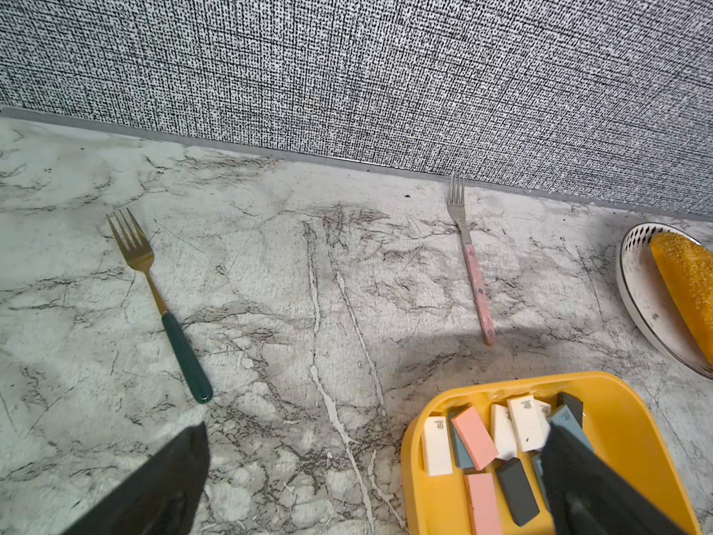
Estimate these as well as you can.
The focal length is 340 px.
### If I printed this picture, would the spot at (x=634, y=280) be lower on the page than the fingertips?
No.

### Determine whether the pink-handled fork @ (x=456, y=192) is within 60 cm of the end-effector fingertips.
Yes.

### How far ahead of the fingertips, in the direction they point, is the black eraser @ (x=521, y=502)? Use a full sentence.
Along where the gripper points, the separation between its tips and the black eraser @ (x=521, y=502) is 11.1 cm.

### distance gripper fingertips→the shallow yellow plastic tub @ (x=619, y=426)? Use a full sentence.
The straight-line distance between the gripper tips and the shallow yellow plastic tub @ (x=619, y=426) is 35.7 cm.

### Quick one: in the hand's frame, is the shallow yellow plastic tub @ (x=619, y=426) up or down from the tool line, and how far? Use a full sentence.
The up/down move of the end effector in its own frame that lines it up with the shallow yellow plastic tub @ (x=619, y=426) is 20.6 cm down.

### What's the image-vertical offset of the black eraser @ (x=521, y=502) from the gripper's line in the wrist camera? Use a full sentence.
In the wrist view, the vertical jog that puts the tool tip in line with the black eraser @ (x=521, y=502) is 23.5 cm down.

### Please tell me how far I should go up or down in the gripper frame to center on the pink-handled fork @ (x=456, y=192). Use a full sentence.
In the tool frame, the vertical correction needed to align with the pink-handled fork @ (x=456, y=192) is 5.9 cm down.

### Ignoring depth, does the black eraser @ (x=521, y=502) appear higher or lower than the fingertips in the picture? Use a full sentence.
The black eraser @ (x=521, y=502) is lower in the picture.

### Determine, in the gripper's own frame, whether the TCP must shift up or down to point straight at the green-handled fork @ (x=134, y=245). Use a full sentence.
In the tool frame, pointing straight at the green-handled fork @ (x=134, y=245) requires the gripper to move down.

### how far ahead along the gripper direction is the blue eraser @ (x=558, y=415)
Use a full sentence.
Depth-wise, along the approach, the blue eraser @ (x=558, y=415) lies in front of the fingers by 16.0 cm.

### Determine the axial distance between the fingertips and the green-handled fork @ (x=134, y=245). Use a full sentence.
The green-handled fork @ (x=134, y=245) lies ahead of the gripper tips, along the gripper axis, by 23.2 cm.

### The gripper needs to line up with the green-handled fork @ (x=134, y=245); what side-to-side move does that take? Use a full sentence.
The lateral shift required before the jaws line up with the green-handled fork @ (x=134, y=245) is 22.5 cm to the left.

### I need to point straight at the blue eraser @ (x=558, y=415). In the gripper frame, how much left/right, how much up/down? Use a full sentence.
The in-plane displacement from the gripper axis to the blue eraser @ (x=558, y=415) amounts to 18.1 cm to the right and 19.2 cm down.

